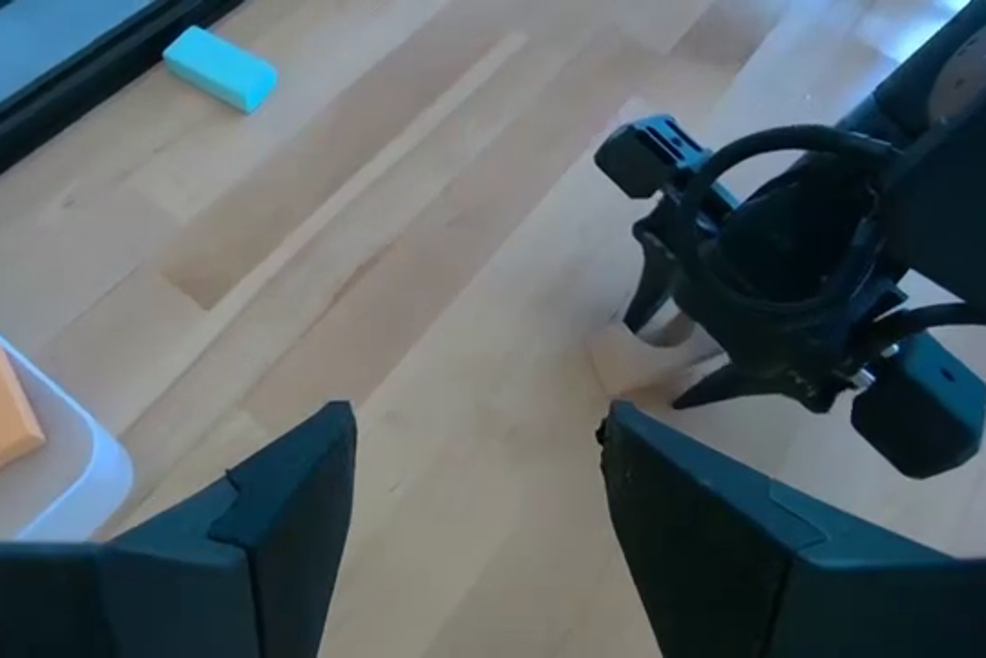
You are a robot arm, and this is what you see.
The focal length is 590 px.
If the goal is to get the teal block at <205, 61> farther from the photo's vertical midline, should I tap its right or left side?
right
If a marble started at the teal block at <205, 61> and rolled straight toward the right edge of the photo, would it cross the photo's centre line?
yes
